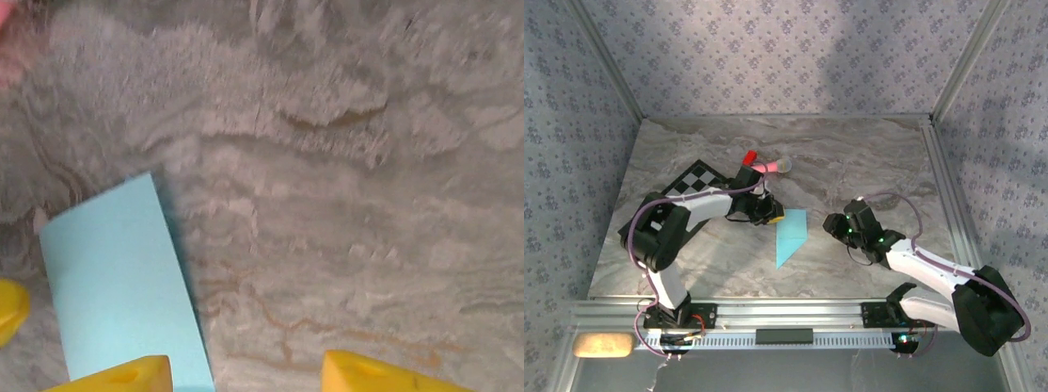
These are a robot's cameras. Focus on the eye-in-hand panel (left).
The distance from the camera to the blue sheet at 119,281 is 212 millimetres.
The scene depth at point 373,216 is 137 millimetres.
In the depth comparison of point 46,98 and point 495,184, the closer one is point 495,184.
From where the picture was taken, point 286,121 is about 158 millimetres away.
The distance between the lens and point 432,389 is 71 millimetres.
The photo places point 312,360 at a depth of 147 millimetres.
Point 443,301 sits 124 millimetres from the camera.
